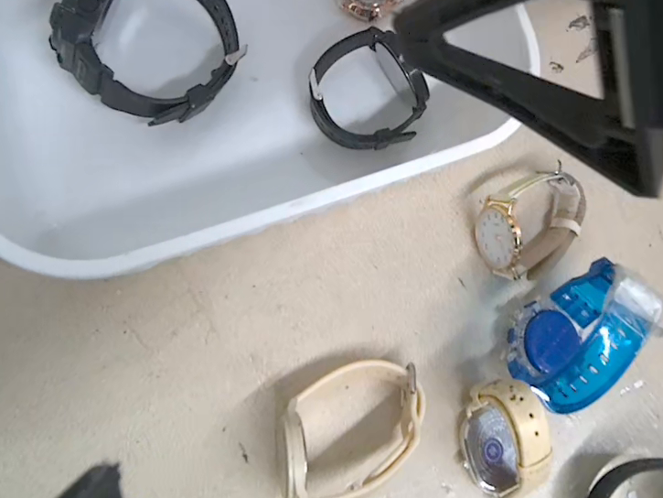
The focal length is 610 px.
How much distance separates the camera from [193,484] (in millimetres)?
278

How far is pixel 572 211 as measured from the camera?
1.021ft

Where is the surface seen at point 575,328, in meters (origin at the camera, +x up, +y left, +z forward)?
(-0.033, -0.115, 0.283)

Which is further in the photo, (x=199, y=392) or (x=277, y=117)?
(x=277, y=117)

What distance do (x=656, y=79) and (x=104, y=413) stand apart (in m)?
0.242

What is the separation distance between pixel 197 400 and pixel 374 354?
0.254 feet

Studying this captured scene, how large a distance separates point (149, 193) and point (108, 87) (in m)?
0.047

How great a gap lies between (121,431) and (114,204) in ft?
0.290

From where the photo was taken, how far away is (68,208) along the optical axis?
288mm

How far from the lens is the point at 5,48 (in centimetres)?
29.0

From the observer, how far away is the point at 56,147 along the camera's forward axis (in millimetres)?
292

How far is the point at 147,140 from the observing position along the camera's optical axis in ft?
0.977

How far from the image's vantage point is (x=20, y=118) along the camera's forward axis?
0.291 meters

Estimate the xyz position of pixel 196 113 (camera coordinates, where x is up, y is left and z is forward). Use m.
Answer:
(0.063, 0.063, 0.301)

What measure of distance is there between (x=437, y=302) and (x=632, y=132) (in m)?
0.177

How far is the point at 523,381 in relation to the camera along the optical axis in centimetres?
27.5

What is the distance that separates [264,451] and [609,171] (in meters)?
0.192

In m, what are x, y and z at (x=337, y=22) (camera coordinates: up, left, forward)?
(0.116, -0.004, 0.322)

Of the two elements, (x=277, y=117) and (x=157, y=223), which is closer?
(x=157, y=223)

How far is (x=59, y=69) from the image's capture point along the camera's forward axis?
0.975ft
